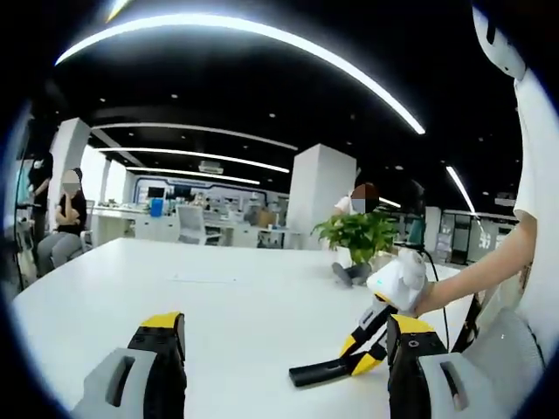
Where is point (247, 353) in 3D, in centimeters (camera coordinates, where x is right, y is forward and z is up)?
(-6.9, 24.9, -21.7)

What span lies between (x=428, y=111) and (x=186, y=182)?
16.780 feet

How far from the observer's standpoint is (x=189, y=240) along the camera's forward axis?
1.91 m

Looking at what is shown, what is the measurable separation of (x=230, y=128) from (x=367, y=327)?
323.3 cm

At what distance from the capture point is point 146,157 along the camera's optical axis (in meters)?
3.57

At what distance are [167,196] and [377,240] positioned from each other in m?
4.77

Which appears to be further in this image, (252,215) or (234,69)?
(252,215)

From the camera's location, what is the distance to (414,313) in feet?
0.65

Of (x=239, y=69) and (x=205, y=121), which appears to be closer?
(x=239, y=69)

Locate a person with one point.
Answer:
(61,218)

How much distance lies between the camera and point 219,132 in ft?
9.18

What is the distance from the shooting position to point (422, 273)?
0.596 ft

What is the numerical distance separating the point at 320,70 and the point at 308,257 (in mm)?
1806

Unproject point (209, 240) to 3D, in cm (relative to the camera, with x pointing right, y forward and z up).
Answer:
(-96.3, 207.9, -20.2)

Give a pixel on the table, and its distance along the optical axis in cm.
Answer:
(218, 279), 55.7 cm

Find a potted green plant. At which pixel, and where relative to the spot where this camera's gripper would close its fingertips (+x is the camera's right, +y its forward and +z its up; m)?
[357, 231], offset (0.284, 0.597, 0.018)

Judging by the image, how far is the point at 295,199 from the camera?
3483 mm

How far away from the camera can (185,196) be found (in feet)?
13.30

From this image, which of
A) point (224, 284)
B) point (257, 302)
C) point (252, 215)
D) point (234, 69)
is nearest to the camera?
point (257, 302)

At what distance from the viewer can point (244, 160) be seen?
13.520ft
